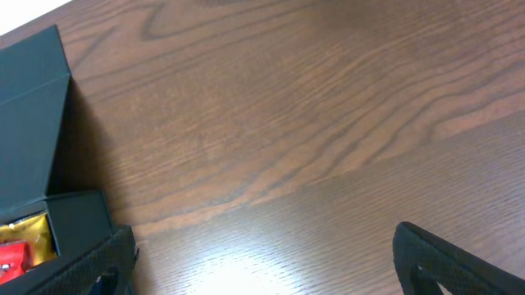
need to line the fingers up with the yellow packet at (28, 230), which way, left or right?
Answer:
Left.
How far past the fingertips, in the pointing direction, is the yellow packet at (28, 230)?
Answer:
7.4 inches or so.
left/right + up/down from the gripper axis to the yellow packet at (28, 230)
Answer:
Shift 11.8 inches left and 6.6 inches down.
